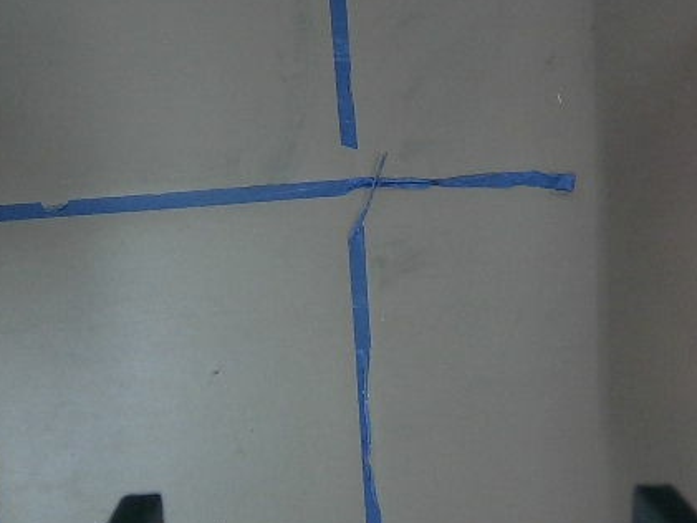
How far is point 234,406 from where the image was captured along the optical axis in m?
0.480

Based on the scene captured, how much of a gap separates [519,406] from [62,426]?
0.932 feet

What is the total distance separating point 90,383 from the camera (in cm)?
47.6

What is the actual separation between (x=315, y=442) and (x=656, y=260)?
0.238 meters

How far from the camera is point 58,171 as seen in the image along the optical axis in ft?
1.505

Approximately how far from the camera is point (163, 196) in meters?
0.462

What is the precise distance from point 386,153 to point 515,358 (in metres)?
0.150

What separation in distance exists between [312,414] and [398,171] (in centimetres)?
16.0

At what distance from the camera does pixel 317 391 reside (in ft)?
1.574

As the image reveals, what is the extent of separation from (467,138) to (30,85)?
0.864ft

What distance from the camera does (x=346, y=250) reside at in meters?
0.468

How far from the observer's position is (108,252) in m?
0.466

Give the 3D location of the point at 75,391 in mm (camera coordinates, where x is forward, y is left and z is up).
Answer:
(476, 169, -80)

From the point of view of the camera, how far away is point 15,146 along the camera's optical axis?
0.457 metres

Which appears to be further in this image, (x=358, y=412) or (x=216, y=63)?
(x=358, y=412)

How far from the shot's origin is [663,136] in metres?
0.464

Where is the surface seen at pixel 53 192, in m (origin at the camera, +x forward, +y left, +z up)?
(0.460, 0.178, 0.042)

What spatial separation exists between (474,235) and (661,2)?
176mm

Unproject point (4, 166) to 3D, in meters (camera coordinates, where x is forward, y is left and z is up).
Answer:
(0.458, 0.208, 0.057)
